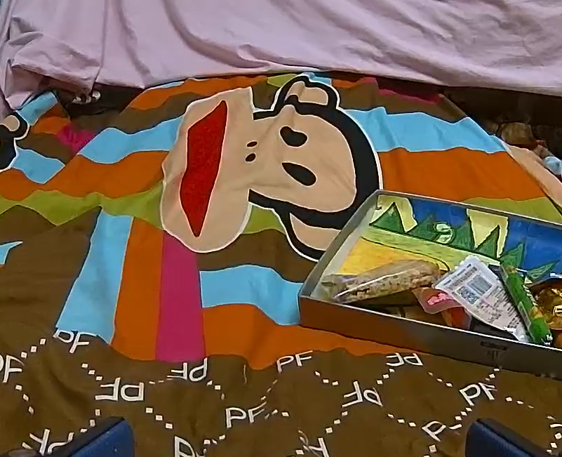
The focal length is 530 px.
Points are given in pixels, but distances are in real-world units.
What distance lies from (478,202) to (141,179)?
421mm

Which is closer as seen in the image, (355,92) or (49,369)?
(49,369)

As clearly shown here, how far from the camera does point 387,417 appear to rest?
339mm

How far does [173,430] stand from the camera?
297 mm

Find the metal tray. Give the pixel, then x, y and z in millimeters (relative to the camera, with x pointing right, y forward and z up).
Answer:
(479, 346), at (165, 403, -95)

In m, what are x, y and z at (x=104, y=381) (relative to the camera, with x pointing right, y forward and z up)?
(-0.121, 0.330, -0.101)

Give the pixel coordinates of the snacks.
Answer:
(507, 300)

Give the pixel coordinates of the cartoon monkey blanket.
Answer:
(226, 202)

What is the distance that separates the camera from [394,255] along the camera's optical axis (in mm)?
576

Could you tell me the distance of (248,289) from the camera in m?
0.491

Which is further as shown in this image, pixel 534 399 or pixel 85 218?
pixel 85 218

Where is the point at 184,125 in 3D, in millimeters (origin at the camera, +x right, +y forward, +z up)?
(-128, 686, 140)

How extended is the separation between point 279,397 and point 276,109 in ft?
1.564

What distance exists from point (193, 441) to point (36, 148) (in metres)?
0.593

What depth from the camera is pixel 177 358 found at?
395 mm

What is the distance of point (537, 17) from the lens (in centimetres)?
70.8

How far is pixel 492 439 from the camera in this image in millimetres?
114

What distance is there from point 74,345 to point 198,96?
486mm

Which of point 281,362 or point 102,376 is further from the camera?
point 281,362

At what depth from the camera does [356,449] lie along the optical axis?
306mm
